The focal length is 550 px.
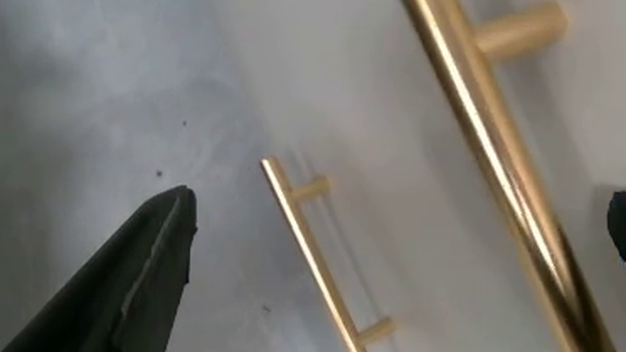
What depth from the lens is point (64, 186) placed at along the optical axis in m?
0.52

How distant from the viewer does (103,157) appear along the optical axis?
0.53 meters

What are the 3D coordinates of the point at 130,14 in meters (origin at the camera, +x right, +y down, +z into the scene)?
(-0.174, -0.152, 0.560)

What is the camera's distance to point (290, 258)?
54.2cm

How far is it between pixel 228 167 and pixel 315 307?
0.16 m

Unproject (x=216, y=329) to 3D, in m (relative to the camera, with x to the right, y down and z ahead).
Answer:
(-0.092, 0.144, 0.518)

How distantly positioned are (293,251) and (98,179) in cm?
19.0

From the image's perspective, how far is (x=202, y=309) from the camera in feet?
1.70

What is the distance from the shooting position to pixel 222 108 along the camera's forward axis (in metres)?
0.56

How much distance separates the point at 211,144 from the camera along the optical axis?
54.8 cm

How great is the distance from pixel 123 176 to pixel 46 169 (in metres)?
0.07

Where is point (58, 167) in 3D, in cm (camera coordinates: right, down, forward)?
(-23.0, -0.6, 52.5)

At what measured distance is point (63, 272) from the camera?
51.0 centimetres

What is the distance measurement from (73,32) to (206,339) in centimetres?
31.0

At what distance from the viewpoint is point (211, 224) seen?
535 millimetres

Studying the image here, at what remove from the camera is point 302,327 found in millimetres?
530

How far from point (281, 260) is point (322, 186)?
0.22 m
